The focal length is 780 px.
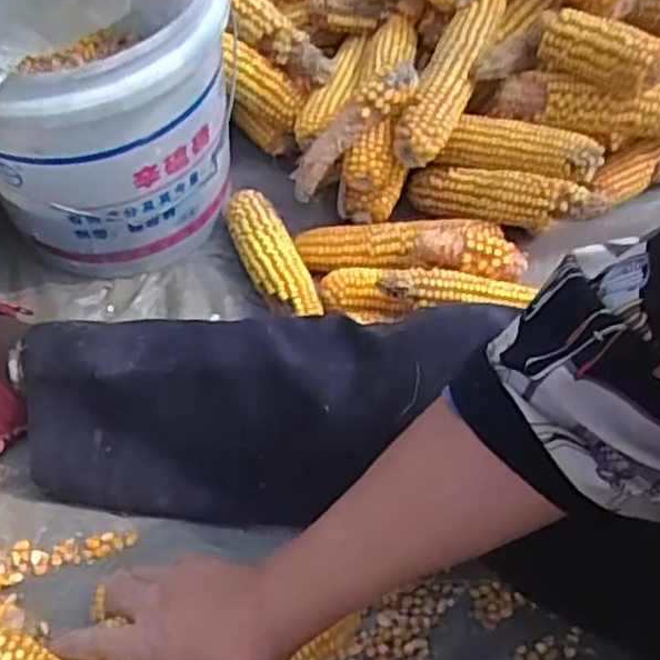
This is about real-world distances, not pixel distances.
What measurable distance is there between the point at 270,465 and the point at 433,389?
0.490 feet

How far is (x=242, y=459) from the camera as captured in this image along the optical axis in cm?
58.0

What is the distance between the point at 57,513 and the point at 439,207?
45.7cm

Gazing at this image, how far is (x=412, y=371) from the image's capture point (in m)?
0.506

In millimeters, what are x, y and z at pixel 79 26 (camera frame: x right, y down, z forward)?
(-164, -197, 526)

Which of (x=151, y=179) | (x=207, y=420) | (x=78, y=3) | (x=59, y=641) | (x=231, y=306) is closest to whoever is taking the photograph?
(x=59, y=641)

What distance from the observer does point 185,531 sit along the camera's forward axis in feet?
1.994

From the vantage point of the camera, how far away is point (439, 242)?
71.1cm

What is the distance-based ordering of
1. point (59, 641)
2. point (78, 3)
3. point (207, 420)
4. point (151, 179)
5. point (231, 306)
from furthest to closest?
1. point (231, 306)
2. point (151, 179)
3. point (207, 420)
4. point (78, 3)
5. point (59, 641)

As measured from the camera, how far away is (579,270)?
0.349m

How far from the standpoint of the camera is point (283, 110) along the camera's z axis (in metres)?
0.795

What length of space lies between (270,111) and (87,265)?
0.776ft

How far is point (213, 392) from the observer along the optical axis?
1.870ft

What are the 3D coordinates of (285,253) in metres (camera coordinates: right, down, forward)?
(-0.042, -0.069, 0.729)

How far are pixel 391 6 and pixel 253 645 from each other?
2.126ft

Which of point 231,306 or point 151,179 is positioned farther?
point 231,306

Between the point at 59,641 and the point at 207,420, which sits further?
the point at 207,420

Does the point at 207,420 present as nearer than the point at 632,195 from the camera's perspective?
Yes

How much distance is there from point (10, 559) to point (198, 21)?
0.435 meters

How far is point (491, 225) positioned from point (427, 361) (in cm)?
27.4

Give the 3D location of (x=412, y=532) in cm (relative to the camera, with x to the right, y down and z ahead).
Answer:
(4.2, 10.3, 38.6)

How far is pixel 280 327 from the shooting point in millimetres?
579

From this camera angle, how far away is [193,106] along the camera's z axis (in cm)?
65.5
